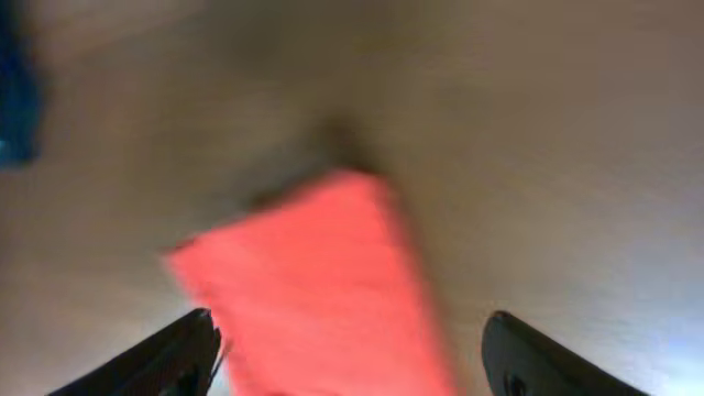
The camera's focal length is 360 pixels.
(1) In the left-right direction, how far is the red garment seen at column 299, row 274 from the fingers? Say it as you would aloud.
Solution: four centimetres left
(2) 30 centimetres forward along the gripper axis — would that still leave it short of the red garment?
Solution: no
